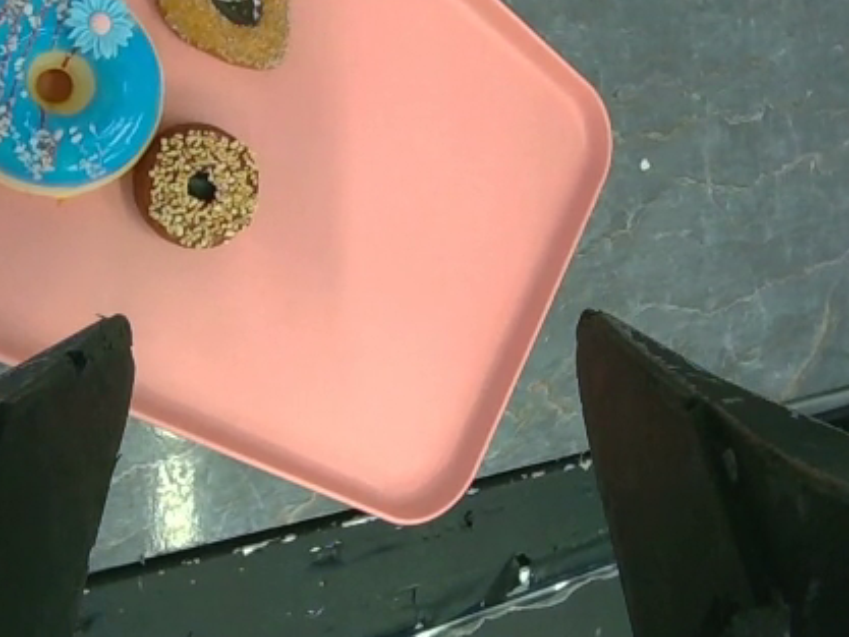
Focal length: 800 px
- If the image were wrongly displayed as its mirror image, which way would one look from the sesame donut at pixel (198, 176) to find the blue iced donut at pixel (49, 84), left or right?
= right
- From the camera's view, which way should the sesame donut at pixel (198, 176) not be slid if it is meant to get closer to the blue iced donut at pixel (49, 84) sideways: right or left?
= right
